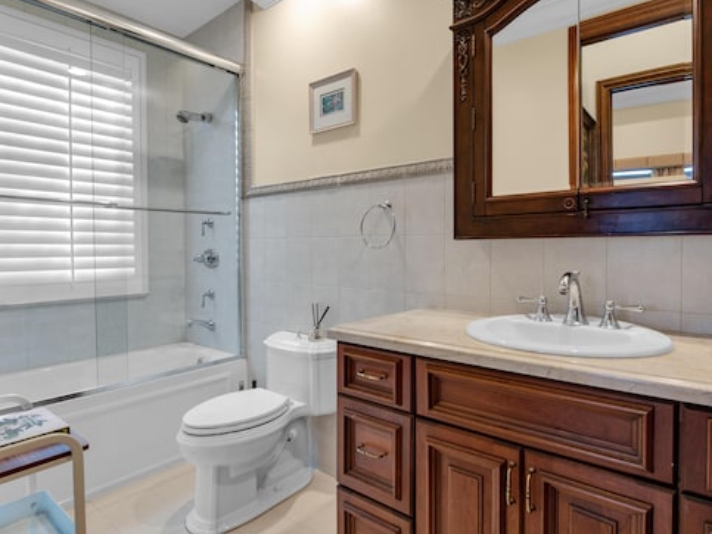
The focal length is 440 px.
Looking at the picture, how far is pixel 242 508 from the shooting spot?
75.3 inches

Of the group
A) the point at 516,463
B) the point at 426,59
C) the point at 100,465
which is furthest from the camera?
the point at 100,465

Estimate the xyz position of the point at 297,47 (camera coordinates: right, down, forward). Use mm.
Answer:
(-312, -1178, 2364)

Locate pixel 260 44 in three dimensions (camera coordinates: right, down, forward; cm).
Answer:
(-56, -131, 260)

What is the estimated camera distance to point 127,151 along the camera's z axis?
9.38ft

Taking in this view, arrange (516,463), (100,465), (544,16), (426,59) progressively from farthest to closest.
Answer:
1. (100,465)
2. (426,59)
3. (544,16)
4. (516,463)

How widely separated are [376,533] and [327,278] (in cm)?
117

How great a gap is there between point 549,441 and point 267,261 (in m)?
1.89

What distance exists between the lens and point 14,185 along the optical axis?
2473 mm

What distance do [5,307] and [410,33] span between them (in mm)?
2556

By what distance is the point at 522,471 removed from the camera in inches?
41.5

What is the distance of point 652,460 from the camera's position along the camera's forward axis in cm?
87

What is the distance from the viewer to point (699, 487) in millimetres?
825

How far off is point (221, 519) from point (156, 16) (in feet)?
9.74

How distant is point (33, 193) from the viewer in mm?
2539

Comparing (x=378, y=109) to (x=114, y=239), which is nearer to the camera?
(x=378, y=109)

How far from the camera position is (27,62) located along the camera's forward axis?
8.21ft

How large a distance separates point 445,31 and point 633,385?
148 centimetres

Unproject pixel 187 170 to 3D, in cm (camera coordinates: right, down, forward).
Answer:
(-112, -65, 300)

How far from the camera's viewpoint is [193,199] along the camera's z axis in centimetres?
298

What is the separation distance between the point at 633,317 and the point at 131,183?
2.85 meters

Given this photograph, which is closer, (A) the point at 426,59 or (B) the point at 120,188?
(A) the point at 426,59

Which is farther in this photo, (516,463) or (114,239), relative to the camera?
(114,239)
